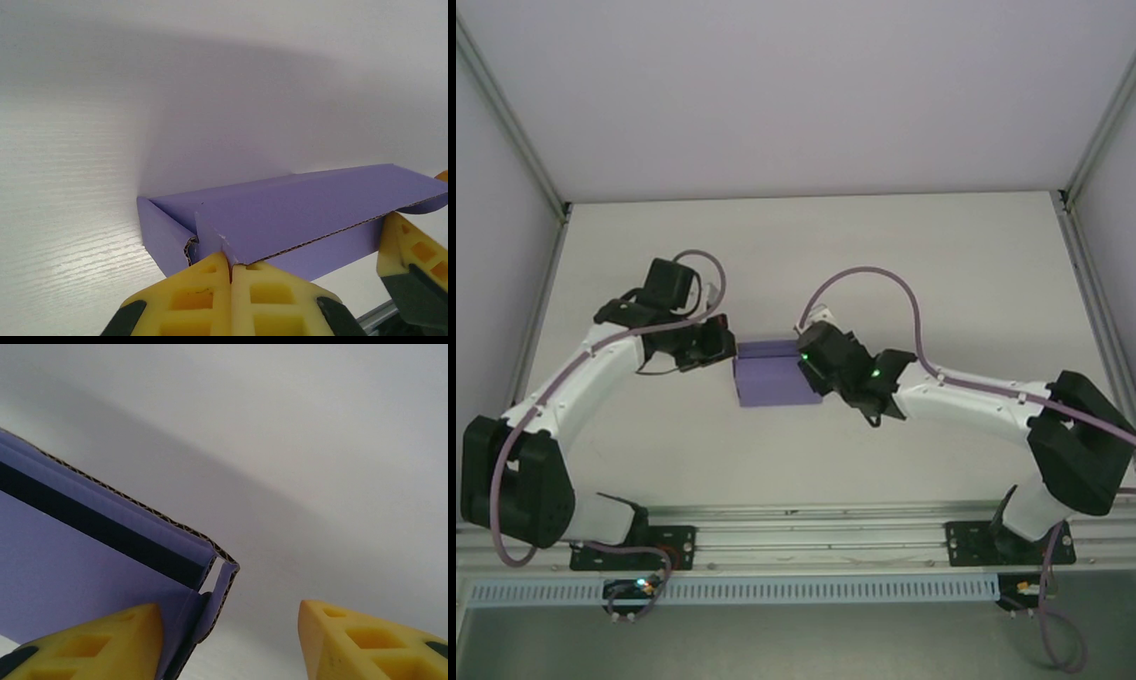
### Could you estimate how far point [104, 255] is from the camera (millimeters)?
193 millimeters

### the camera and point [20, 95] more than 200 millimeters apart?
no

### If I'm looking through this camera, how far away is point [19, 268] (millimeters)?
168 millimeters

### Depth of point [179, 58] from the viewer (millimeters)?
195 millimeters

### Of point [261, 250] and point [301, 121], which has the smaller depth?
point [261, 250]

### Compute the norm of the vector from point [20, 95] to point [104, 255]. I need it in millimeters.
115 millimeters

### Tell me how far into the scene point [318, 159] sits, measured from the camera. I need it in millimeters.
286 millimeters

